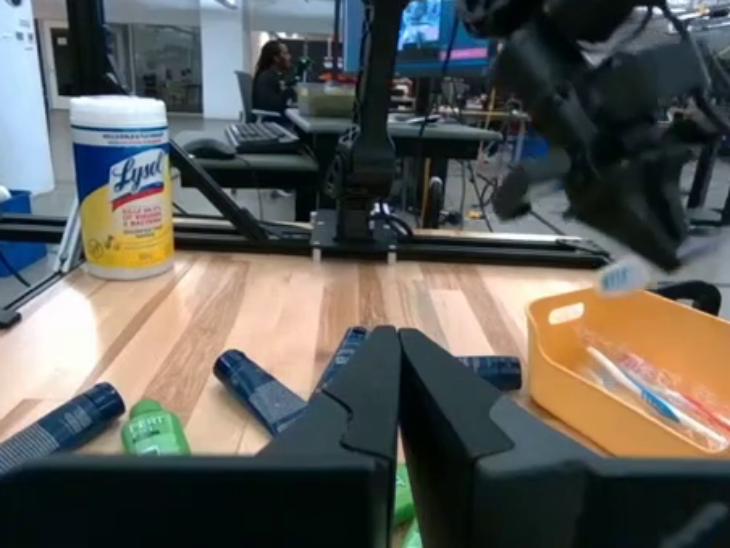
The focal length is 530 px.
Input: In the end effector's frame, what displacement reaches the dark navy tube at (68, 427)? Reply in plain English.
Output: Approximately 19.9 cm to the left, 17.4 cm down and 19.3 cm forward.
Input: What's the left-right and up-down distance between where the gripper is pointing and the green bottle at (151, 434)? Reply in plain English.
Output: 13.8 cm to the left and 16.9 cm down, then it's aligned.
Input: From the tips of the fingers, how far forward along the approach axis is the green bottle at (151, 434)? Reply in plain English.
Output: About 18.1 cm.
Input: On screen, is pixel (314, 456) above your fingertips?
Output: No.
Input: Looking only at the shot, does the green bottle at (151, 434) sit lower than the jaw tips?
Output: Yes.
